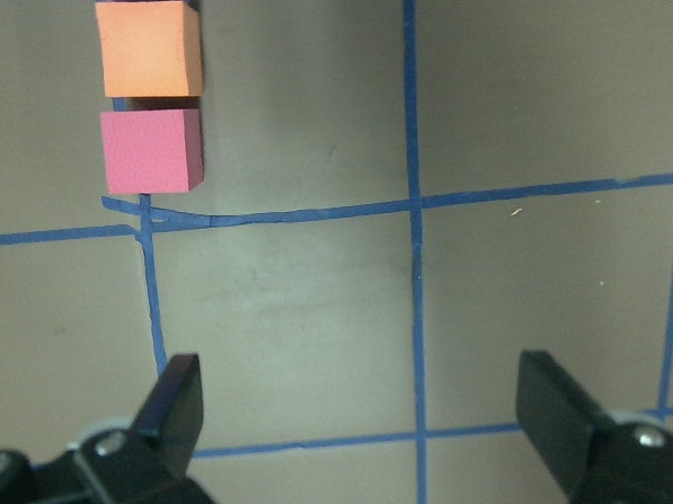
Along the tool's pointing axis, how far past the tip is the orange block? In meters, please.
Answer: 0.230 meters
Relative to my gripper, is the orange block on the left or the right?
Answer: Left
To have my jaws aim straight at the orange block, which way in my camera view: up or down?
Answer: Up
